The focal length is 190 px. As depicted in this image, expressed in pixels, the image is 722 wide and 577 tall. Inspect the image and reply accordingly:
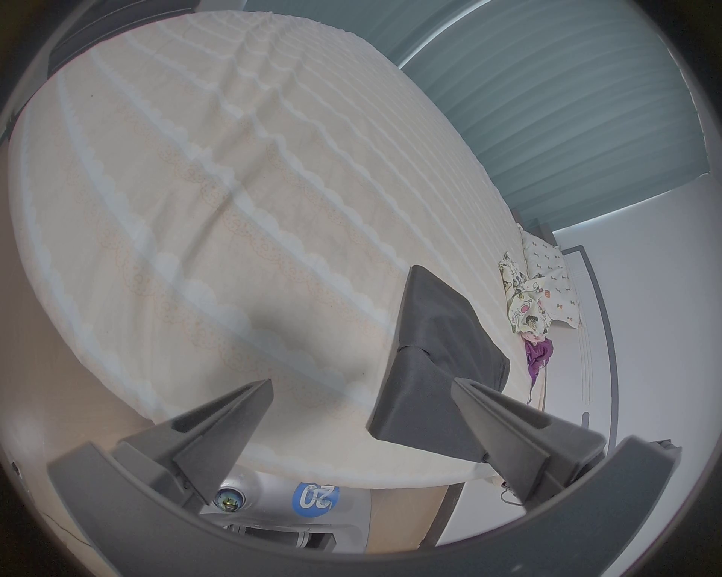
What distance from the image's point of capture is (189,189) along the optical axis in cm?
10.6

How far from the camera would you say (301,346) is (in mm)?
141

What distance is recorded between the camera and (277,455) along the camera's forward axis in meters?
0.108

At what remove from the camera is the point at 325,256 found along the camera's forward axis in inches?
6.79

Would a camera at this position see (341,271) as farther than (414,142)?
No

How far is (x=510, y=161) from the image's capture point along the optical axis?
41.49 inches

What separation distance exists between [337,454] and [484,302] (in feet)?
1.299

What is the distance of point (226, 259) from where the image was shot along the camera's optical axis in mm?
120

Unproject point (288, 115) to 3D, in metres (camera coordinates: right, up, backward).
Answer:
(-0.086, 0.211, -0.180)

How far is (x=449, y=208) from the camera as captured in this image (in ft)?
1.235

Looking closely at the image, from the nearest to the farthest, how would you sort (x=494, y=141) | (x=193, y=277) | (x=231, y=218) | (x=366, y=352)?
(x=193, y=277), (x=231, y=218), (x=366, y=352), (x=494, y=141)

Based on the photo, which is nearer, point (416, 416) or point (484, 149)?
point (416, 416)

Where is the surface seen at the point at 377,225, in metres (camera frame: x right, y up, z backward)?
(0.021, 0.074, -0.225)

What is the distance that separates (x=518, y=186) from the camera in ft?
3.831

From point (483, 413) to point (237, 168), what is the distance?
22.9 cm

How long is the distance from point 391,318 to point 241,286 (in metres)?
0.145

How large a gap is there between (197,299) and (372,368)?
0.503 ft

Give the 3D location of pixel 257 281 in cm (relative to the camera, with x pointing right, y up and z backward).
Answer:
(-7.4, 0.5, -13.2)

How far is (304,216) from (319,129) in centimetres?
14.4

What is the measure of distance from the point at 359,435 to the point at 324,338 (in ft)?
0.315

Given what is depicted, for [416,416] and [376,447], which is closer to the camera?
[376,447]

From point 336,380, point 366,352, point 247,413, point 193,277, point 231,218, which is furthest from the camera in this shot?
point 366,352

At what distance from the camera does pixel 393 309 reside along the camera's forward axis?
8.23 inches
